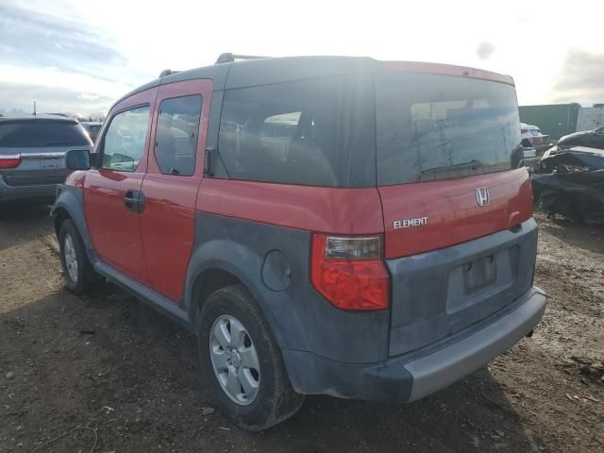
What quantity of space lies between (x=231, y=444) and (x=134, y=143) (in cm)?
230

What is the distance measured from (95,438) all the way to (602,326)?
3.97 meters

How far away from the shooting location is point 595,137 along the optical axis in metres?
13.5

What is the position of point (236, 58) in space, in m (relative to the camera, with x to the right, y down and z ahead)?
(-0.43, -1.10, 2.97)

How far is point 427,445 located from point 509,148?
181cm

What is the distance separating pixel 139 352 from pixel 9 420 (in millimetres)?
948

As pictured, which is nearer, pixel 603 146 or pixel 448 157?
pixel 448 157

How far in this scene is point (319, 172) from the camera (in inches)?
81.2

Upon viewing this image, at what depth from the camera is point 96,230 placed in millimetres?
4066

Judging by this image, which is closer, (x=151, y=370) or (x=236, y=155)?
(x=236, y=155)

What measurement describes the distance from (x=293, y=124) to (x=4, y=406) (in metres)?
2.58

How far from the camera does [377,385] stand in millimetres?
2008

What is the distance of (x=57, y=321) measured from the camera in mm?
4129

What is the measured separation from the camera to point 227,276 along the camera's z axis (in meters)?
2.57

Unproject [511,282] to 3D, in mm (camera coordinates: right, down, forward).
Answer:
(1216, 327, 2645)

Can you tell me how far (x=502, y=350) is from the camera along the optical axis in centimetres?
241

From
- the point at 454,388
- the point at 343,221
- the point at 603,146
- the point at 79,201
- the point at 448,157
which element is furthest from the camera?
the point at 603,146

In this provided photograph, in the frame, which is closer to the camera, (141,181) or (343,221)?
(343,221)

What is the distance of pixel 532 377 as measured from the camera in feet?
10.2

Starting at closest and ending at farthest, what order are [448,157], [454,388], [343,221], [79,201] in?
1. [343,221]
2. [448,157]
3. [454,388]
4. [79,201]

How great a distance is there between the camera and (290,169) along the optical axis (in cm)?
220

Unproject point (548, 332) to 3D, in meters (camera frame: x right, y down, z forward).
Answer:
(2.04, 0.88, 3.76)

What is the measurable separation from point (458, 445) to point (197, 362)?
1.86 m
